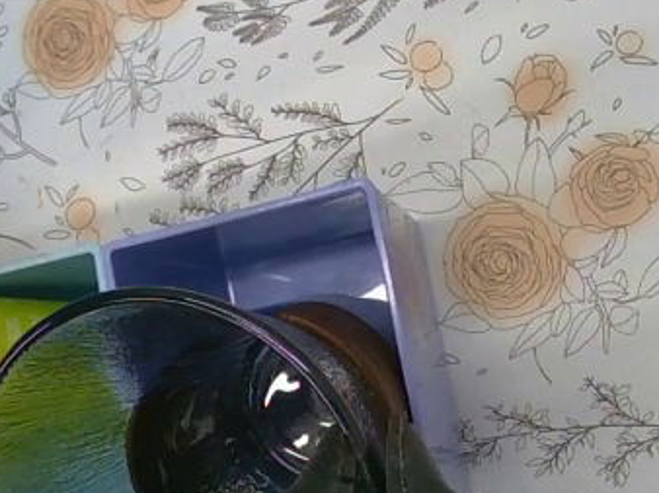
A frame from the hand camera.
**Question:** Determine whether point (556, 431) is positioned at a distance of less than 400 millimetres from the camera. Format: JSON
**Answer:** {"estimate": true}

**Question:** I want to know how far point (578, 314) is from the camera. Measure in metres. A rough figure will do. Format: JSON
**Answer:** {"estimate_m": 0.24}

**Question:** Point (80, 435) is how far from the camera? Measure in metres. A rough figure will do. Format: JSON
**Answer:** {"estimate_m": 0.16}

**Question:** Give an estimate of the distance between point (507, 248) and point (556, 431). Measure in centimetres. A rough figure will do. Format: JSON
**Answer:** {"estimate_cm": 6}

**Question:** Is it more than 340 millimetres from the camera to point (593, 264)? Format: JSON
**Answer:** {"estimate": false}

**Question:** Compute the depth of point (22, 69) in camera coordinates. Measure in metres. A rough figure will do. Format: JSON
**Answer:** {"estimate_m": 0.31}

